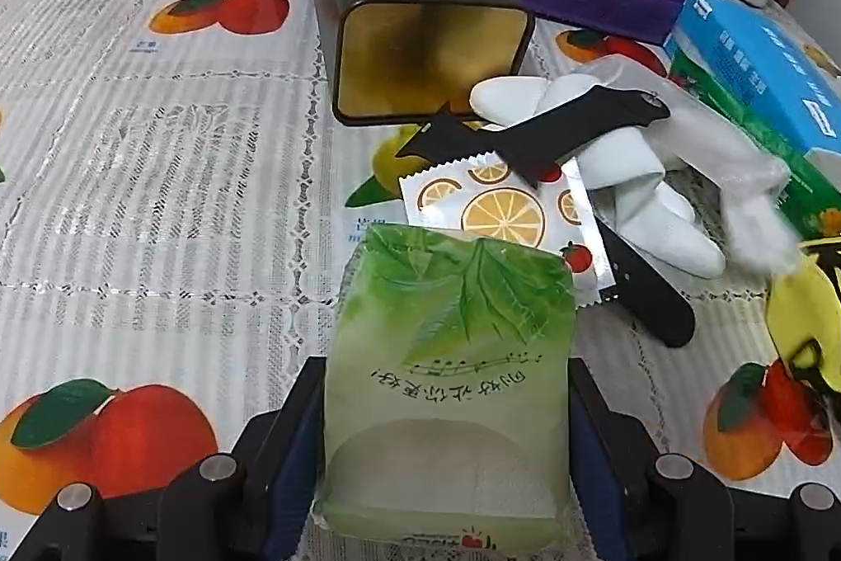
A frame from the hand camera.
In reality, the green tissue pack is 51 millimetres wide.
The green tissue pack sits 99 millimetres from the camera.
